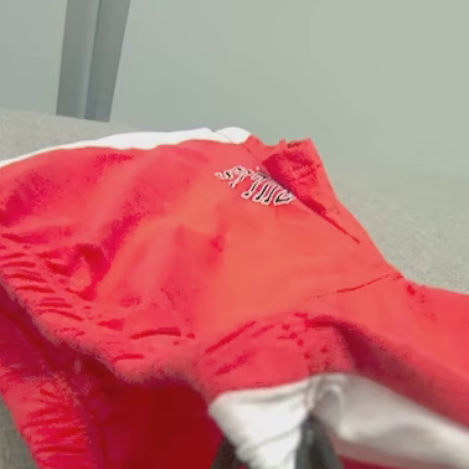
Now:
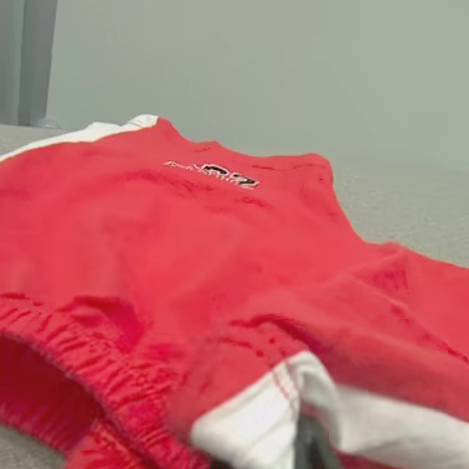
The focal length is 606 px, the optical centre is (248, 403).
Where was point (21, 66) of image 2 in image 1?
[90, 73]
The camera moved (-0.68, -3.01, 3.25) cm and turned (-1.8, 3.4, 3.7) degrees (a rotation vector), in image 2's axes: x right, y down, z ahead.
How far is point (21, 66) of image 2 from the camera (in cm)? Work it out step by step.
Same point in image 1: (90, 73)
Lens distortion: too large to triangulate
Depth by eye ~ 58.0 cm
